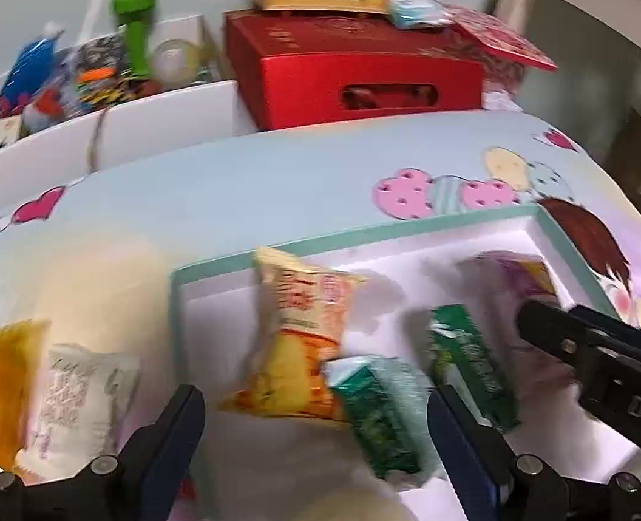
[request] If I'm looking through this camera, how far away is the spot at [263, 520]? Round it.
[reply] about 15 centimetres
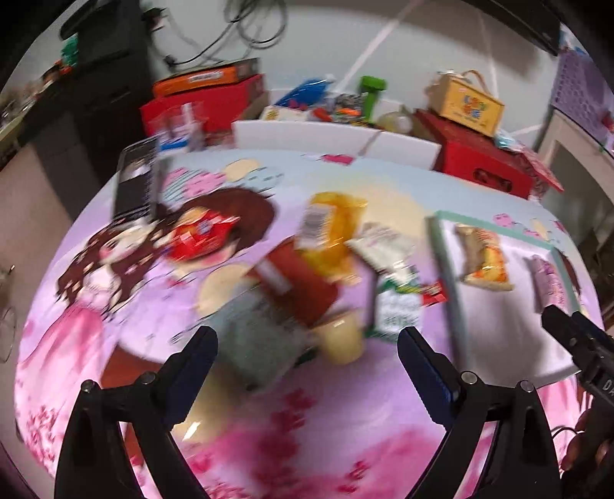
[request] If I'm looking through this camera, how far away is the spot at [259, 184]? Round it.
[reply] about 31 centimetres
